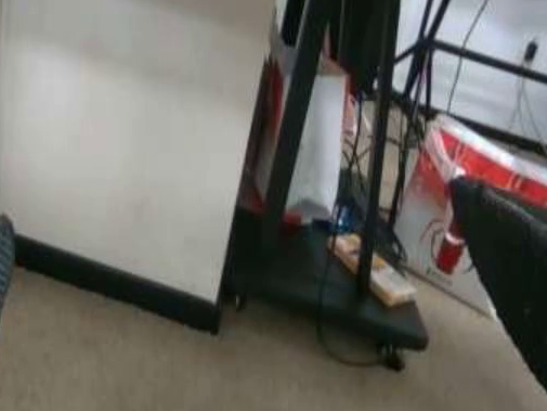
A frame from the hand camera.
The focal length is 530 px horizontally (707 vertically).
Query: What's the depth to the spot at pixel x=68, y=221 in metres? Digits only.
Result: 0.914
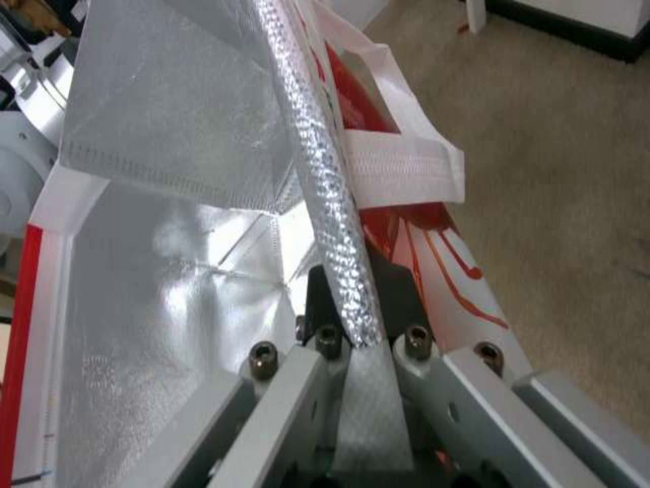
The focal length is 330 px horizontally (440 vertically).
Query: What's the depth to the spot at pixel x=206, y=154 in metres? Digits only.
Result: 0.243
